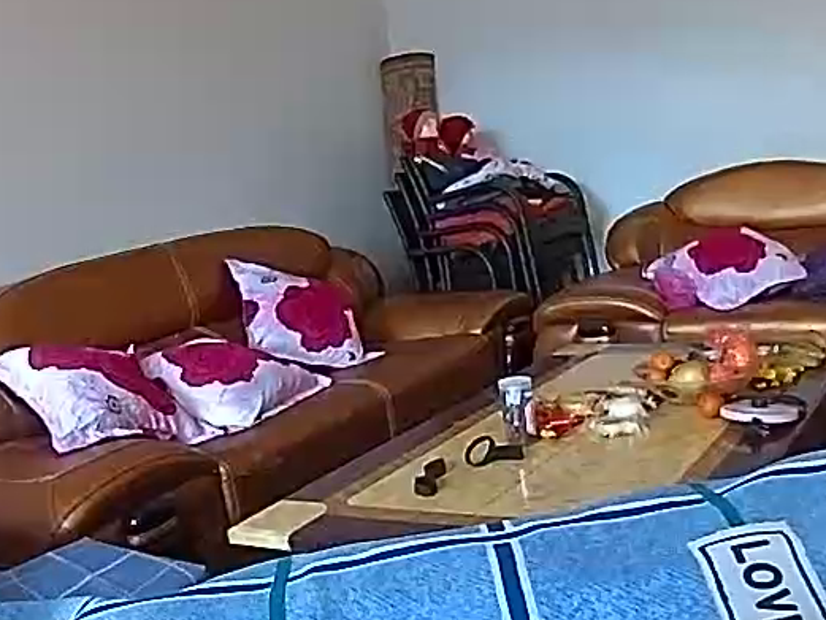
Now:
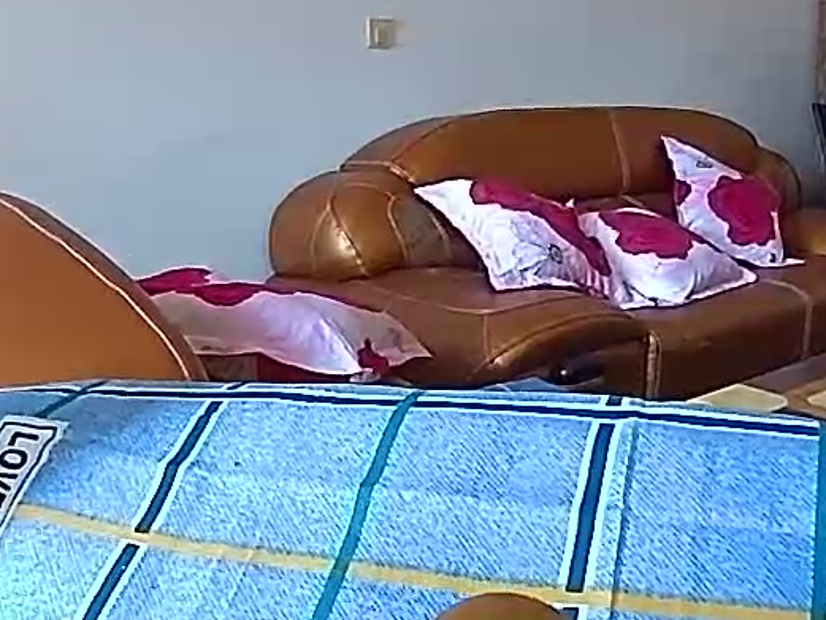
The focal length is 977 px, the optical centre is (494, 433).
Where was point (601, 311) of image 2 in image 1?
[166, 453]
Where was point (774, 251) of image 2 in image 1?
[352, 349]
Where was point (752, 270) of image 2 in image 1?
[328, 374]
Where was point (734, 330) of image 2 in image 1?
[308, 439]
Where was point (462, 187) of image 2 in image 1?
[21, 356]
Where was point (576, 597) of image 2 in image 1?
out of view
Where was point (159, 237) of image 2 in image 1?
out of view
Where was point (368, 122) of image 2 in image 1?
out of view
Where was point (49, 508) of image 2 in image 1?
out of view
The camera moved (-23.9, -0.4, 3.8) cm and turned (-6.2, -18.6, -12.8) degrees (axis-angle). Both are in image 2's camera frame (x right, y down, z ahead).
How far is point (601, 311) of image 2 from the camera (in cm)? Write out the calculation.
In image 1: (166, 453)
Lens distortion: too large to triangulate
Estimated depth ≈ 212.9 cm
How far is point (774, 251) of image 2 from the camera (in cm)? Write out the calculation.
In image 1: (352, 349)
Lens distortion: too large to triangulate
Estimated depth ≈ 294.2 cm
